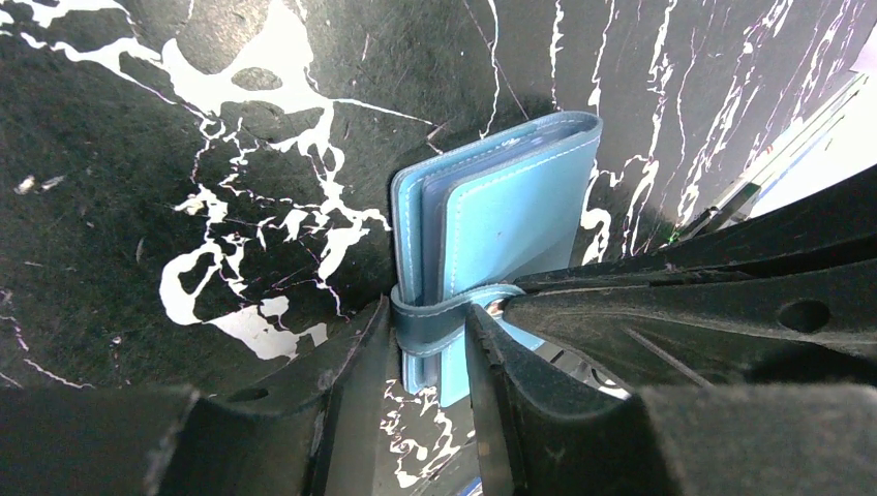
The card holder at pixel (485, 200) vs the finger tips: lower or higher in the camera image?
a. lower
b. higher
b.
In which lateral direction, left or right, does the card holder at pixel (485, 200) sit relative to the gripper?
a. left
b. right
b.
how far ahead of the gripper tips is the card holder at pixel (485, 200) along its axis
1.1 centimetres
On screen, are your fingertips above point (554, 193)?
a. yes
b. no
b.
